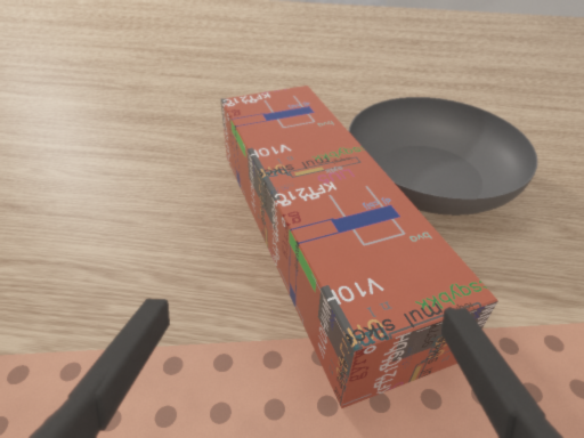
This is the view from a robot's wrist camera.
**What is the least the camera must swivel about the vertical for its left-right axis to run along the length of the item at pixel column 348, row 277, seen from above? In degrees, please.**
69

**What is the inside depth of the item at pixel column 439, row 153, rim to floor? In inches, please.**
1.3

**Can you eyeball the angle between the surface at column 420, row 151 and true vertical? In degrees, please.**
89

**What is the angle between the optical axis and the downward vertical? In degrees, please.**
47

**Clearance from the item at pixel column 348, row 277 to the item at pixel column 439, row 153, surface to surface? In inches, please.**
0.3

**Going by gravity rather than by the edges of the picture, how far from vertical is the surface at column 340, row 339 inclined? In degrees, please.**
1

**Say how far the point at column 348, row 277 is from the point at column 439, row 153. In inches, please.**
8.7

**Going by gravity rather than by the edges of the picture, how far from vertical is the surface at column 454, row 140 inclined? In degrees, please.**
60

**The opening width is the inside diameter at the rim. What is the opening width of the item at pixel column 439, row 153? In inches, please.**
5.5

